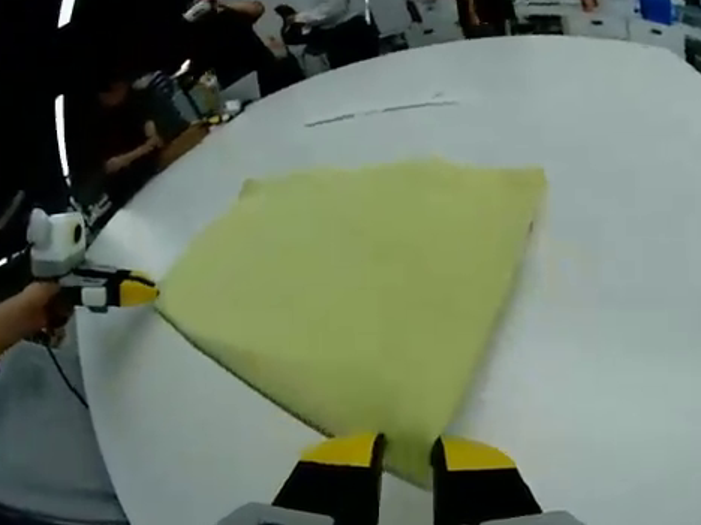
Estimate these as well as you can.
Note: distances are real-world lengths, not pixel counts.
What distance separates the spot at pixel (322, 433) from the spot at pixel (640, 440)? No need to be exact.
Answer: Looks like 15 centimeters.
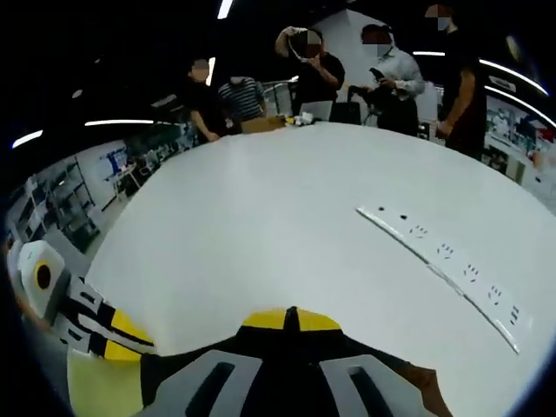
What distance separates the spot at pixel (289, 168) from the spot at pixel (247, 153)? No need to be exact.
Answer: Looks like 30 centimeters.
